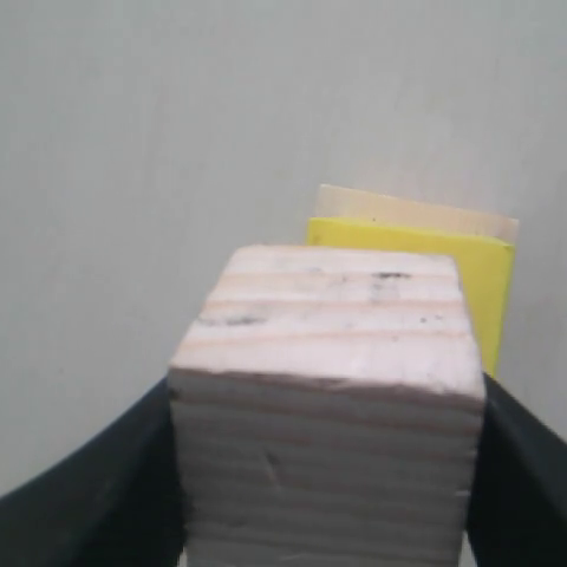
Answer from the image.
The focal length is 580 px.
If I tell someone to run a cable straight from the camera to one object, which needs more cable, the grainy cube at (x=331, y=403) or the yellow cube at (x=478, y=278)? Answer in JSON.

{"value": "the yellow cube"}

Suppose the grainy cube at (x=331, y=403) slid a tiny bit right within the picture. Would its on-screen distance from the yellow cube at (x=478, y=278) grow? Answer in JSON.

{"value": "no"}

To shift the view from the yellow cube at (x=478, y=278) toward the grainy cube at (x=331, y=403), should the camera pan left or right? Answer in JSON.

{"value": "left"}

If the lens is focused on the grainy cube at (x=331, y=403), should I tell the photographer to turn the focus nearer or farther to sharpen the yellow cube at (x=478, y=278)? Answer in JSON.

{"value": "farther"}

